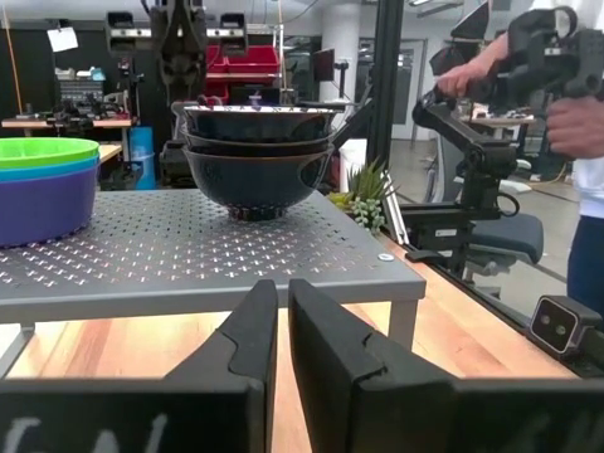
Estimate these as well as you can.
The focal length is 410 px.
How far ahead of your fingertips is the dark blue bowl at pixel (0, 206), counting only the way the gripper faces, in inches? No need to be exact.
Something like 5 inches.
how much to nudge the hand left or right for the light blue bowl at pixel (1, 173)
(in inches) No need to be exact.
Just about 6 inches left.
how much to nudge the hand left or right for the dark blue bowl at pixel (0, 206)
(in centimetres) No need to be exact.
Approximately 16 centimetres left.
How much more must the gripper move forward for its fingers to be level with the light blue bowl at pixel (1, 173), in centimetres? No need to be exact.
Still 14 centimetres.
